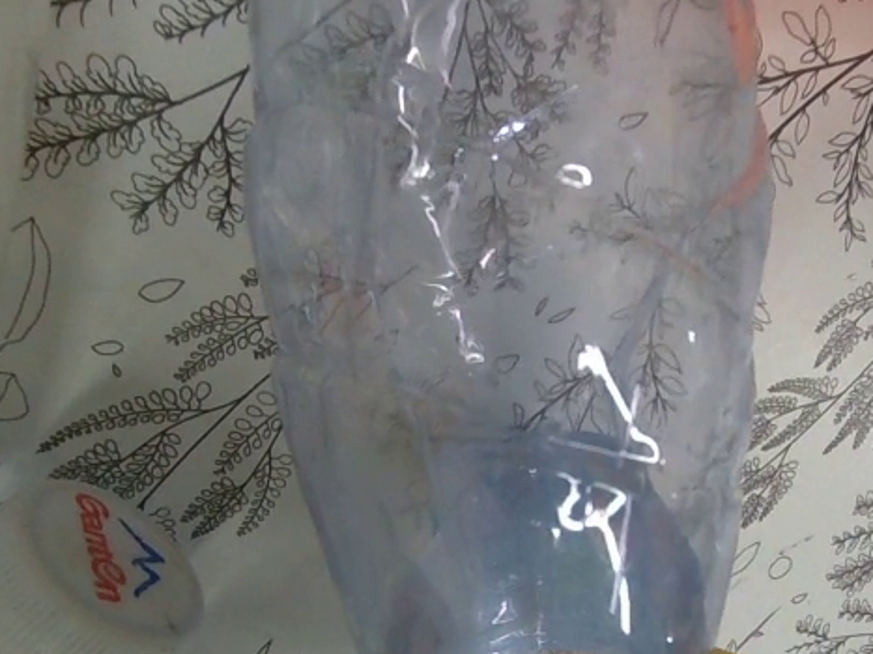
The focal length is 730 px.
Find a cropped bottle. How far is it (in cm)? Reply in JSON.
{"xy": [513, 189], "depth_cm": 12.9}
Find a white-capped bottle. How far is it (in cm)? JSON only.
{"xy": [68, 598], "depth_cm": 9.2}
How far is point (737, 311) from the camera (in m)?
0.15
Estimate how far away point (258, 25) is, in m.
0.11
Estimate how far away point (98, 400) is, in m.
0.12
